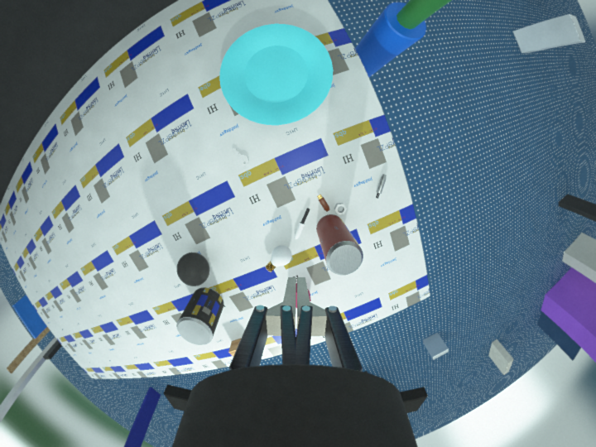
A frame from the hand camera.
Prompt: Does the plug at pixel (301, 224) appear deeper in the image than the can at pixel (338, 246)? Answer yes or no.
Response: Yes.

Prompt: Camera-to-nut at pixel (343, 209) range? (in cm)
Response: 42.7 centimetres.

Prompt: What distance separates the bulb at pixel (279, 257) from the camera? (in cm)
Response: 42.1 centimetres.

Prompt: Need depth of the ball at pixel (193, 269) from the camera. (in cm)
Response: 39.8 centimetres.

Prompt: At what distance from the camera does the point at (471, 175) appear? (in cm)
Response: 114.3 centimetres.

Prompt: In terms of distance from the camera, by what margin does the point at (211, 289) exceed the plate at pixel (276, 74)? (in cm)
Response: 12.4 centimetres.

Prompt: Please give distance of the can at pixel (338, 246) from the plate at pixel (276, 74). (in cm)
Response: 29.9 centimetres.

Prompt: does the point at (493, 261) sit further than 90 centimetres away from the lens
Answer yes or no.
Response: Yes.

